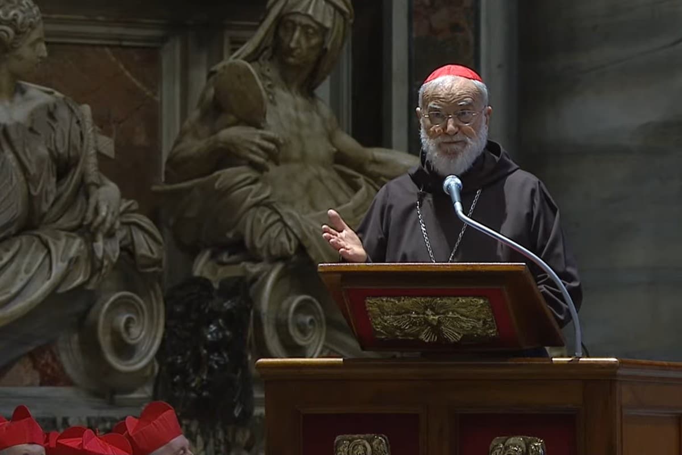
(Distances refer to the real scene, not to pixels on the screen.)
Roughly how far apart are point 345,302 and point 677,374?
865 mm

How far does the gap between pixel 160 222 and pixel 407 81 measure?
1.78 m

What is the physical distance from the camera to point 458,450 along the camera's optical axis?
30.5 feet

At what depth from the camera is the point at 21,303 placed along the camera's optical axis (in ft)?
50.6

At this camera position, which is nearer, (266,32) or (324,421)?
(324,421)

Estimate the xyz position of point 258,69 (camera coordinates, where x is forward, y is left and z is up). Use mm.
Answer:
(17109, 344, 664)

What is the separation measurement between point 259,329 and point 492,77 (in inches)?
110

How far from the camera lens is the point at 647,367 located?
9352mm

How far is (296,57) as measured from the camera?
672 inches

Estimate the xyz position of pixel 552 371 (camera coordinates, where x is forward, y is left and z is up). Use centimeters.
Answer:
(913, -47, -32)

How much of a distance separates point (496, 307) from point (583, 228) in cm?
886

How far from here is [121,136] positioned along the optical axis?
1797 centimetres

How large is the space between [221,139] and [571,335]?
7.81 ft

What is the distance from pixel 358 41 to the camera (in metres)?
19.1

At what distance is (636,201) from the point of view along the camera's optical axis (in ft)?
58.4

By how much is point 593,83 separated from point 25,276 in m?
3.58

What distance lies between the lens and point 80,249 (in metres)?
15.7

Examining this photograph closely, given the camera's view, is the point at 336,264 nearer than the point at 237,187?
Yes

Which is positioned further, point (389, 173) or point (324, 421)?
point (389, 173)

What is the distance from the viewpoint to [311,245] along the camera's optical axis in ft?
54.3

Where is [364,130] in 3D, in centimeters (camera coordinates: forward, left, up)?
(1909, -11, 45)
